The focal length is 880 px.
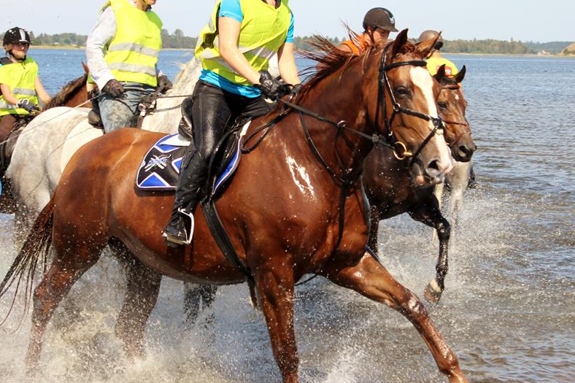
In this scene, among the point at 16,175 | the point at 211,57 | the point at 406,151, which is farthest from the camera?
the point at 16,175

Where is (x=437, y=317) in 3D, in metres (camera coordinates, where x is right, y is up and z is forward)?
(1.58, -1.33, 9.25)

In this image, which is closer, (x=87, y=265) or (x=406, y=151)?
(x=406, y=151)

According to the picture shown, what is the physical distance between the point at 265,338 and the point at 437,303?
218 centimetres

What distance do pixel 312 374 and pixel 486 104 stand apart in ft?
138

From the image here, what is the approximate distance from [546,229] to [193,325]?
7663 millimetres

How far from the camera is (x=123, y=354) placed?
7.59 m

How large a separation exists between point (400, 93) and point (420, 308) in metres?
1.58

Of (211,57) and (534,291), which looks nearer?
(211,57)

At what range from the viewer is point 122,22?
28.4ft

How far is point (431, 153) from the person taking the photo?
5.17m

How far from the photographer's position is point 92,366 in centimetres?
749

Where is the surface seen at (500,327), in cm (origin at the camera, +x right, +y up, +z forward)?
(218, -139, 901)

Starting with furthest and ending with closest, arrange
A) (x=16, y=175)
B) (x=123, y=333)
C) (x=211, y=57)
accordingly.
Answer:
(x=16, y=175), (x=123, y=333), (x=211, y=57)

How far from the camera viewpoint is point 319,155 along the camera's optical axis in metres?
5.84

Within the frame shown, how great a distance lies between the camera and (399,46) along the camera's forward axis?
5.43 meters

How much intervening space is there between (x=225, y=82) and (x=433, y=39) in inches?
65.5

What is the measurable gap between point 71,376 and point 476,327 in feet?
13.4

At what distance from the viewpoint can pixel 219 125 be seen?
6256mm

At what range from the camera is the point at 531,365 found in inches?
312

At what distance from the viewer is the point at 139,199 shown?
666 cm

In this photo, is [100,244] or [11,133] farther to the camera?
[11,133]

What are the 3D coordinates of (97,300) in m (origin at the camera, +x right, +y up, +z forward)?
(-1.87, -1.07, 8.67)
